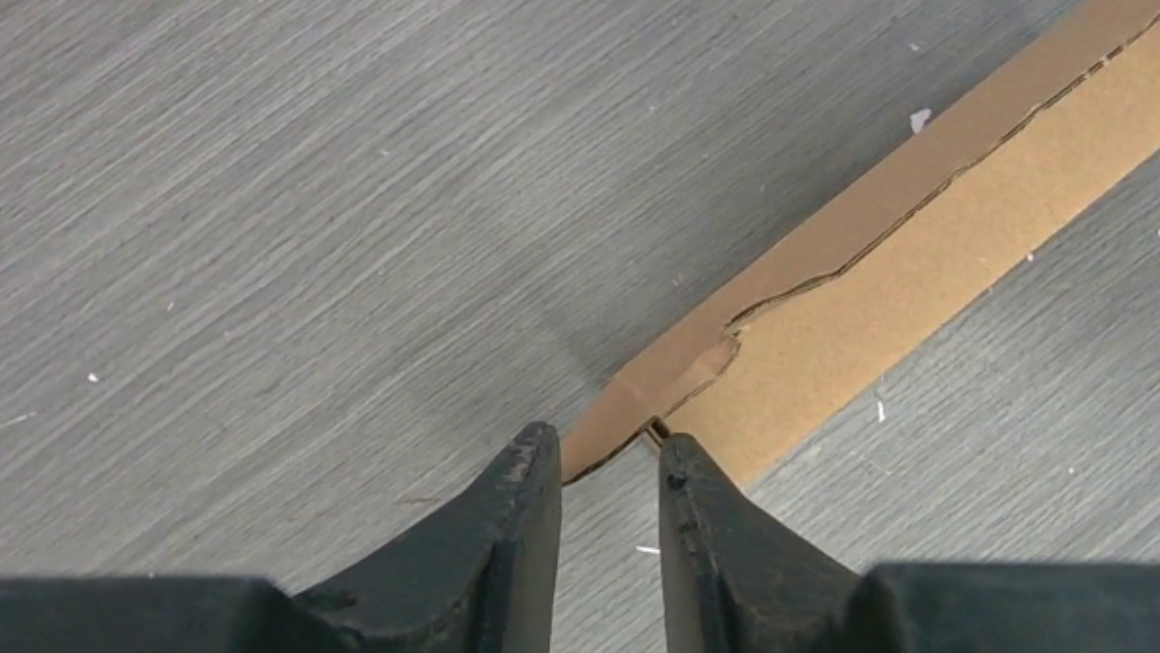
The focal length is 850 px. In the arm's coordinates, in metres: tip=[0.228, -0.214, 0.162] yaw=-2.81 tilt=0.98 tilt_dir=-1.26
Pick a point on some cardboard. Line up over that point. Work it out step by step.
Cardboard: at (876, 271)
Spot straight below the gripper: (604, 444)
Gap right in the picture ~ 0.053 m
Gap up in the picture ~ 0.033 m
Picture right, in the arm's axes = (cos(yaw), sin(yaw)) = (cos(-2.81), sin(-2.81)) = (-0.946, -0.326)
Picture up, in the arm's axes = (-sin(yaw), cos(yaw)) = (0.326, -0.946)
Move = gap right * picture right + gap up * picture up = 0.053 * (-0.946, -0.326) + 0.033 * (0.326, -0.946) = (-0.039, -0.048) m
Target = tip + move = (0.228, -0.214) + (-0.039, -0.048) = (0.189, -0.262) m
Length of the move = sqrt((-0.039)**2 + (-0.048)**2) = 0.062 m
Already lined up (within 0.02 m)? 0.062 >= 0.02, so no
